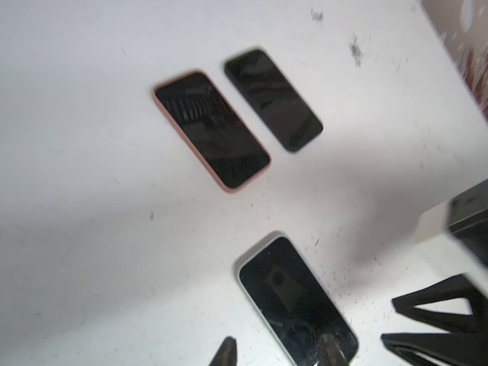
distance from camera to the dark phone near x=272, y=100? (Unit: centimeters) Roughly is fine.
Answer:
Maybe 34 centimeters.
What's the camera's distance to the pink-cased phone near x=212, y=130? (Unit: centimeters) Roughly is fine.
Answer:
Looks like 29 centimeters.
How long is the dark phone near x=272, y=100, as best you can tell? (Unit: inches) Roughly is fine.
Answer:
About 6 inches.
